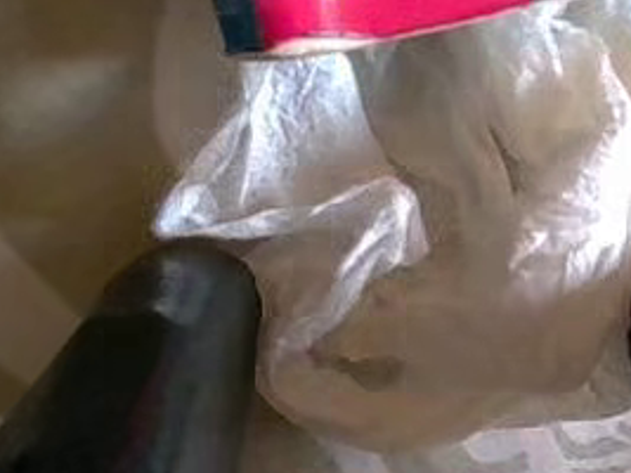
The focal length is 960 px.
<question>I'd like the distance from the camera to the crumpled white tissue @ 502,192. No need to be exact. Use a full sentence.</question>
<answer>The estimated depth of the crumpled white tissue @ 502,192 from the camera is 9 cm.</answer>
<question>Compute the depth of the surface at 476,315 in camera coordinates. No need to be exact. Use a full sentence.</question>
<answer>Relative to the camera, the surface at 476,315 sits at a depth of 10 cm.</answer>
<question>Give me the depth of the surface at 410,254. No need to be exact. Use a full sentence.</question>
<answer>From the lens, the surface at 410,254 is about 10 cm away.</answer>
<question>Could you work out the distance between the surface at 15,202 and the crumpled white tissue @ 502,192? No need to be exact. Use a full sentence.</question>
<answer>The segment joining the surface at 15,202 and the crumpled white tissue @ 502,192 has a length of 5 cm.</answer>
<question>What's the straight distance from the surface at 398,22 over to the surface at 315,282? No need to be exact. Use a full sentence.</question>
<answer>Taking depth into account, the surface at 398,22 and the surface at 315,282 are 3 cm apart.</answer>
<question>whats closer to the camera the surface at 398,22 or the surface at 15,202
Use a full sentence.</question>
<answer>Checking the surface at 398,22 against the surface at 15,202, the one with less depth is the surface at 398,22.</answer>
<question>Check whether the distance from the camera to the surface at 315,282 is below 20 cm.</question>
<answer>Yes</answer>
<question>How far away from the viewer does the surface at 109,301 sit? No need to be exact. Use a full sentence.</question>
<answer>Relative to the camera, the surface at 109,301 sits at a depth of 9 cm.</answer>
